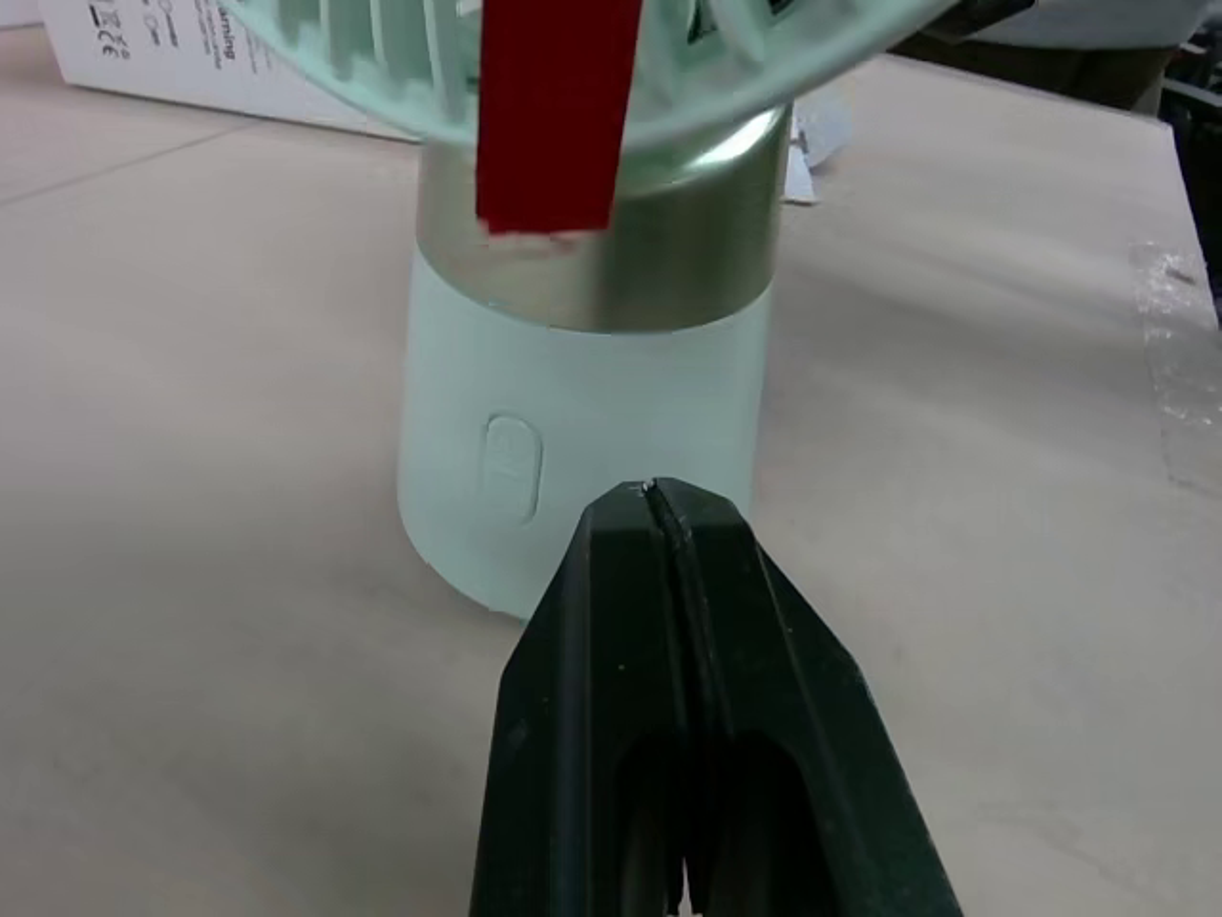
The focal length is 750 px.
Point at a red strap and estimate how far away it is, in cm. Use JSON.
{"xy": [554, 56], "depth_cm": 5.6}
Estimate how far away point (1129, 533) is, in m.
0.19
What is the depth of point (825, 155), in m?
0.37
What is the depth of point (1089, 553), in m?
0.18
